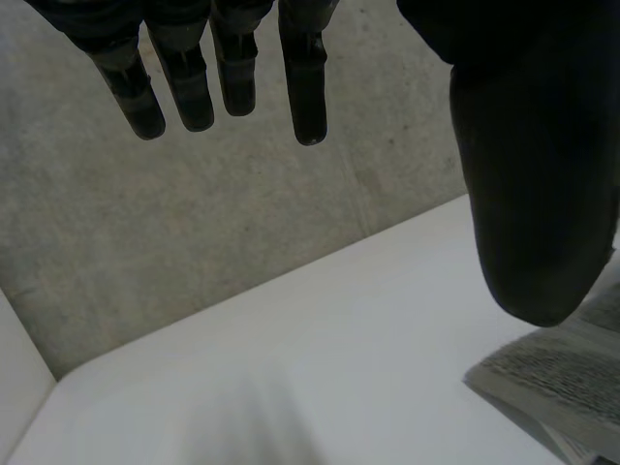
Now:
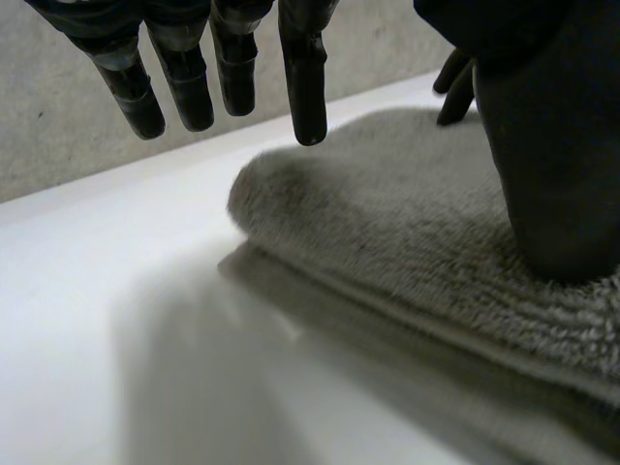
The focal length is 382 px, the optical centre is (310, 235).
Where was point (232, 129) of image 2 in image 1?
[393, 223]
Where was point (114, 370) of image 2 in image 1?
out of view
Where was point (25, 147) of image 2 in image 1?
[234, 256]
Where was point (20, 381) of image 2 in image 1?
out of view
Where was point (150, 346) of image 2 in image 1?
out of view
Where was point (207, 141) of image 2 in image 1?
[375, 237]
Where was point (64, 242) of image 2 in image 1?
[317, 354]
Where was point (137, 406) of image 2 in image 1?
out of view
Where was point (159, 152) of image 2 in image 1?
[333, 250]
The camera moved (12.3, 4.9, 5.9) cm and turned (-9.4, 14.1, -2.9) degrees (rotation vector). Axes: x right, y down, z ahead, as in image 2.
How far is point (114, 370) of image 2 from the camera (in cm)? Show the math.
In image 1: out of view, so can't triangulate
Depth by eye: about 17.0 cm
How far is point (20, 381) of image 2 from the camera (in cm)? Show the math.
In image 1: out of view, so can't triangulate
Depth by eye: about 17.5 cm
